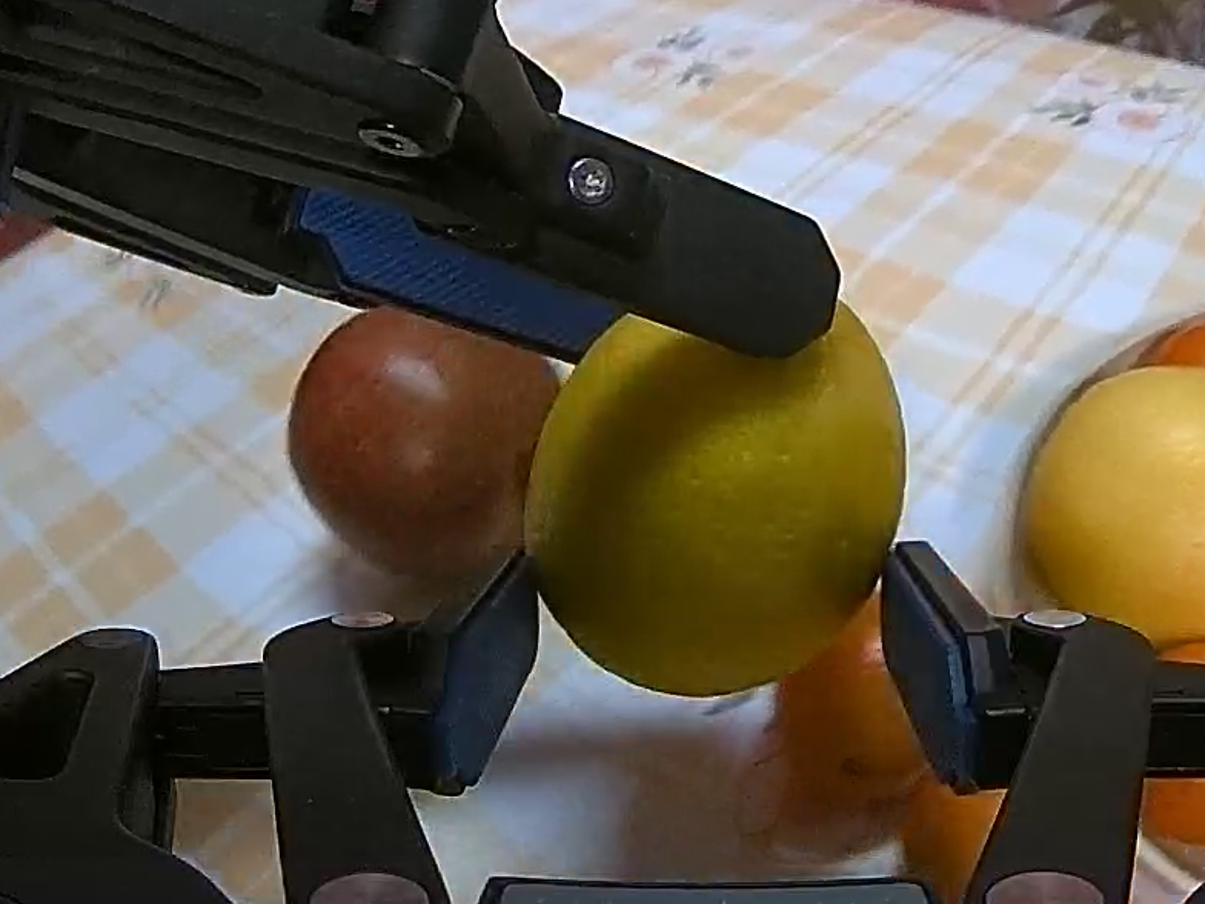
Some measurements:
Toward the dark red apple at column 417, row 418: must the large yellow citrus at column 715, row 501 shift left or right in the frame?
Left
Thinking about the large yellow citrus, would the dark red apple need to go farther away from the camera or closer to the camera to end up in the same spot?
Closer
Is the large yellow citrus too wide for gripper fingers that max out at 3in?
No
